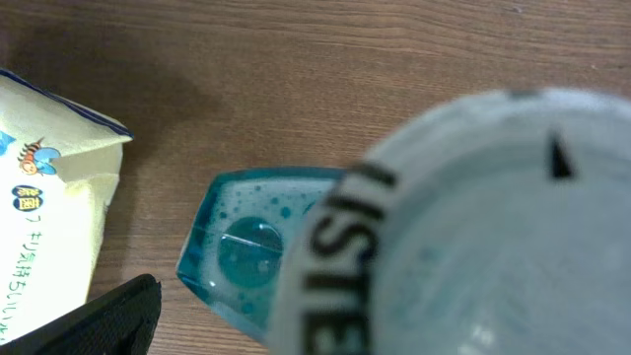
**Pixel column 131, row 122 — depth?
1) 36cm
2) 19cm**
2) 19cm

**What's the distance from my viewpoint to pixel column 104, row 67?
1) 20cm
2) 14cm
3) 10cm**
1) 20cm

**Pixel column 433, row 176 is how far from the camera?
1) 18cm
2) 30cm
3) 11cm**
1) 18cm

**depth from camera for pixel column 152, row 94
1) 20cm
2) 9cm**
1) 20cm

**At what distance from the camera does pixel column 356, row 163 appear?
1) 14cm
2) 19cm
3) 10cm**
2) 19cm

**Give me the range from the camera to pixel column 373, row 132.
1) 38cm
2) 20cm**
2) 20cm

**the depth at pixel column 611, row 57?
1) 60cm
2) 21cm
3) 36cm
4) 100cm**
2) 21cm

